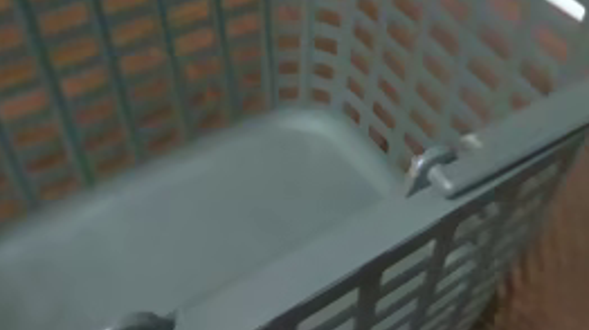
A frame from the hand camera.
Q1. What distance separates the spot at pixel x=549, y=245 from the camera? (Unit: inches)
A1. 20.4 inches.

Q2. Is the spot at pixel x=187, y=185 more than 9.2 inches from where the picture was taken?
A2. Yes.

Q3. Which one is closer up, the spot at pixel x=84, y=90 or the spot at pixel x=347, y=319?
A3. The spot at pixel x=347, y=319.

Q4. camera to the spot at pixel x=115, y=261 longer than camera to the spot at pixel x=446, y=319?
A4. Yes.

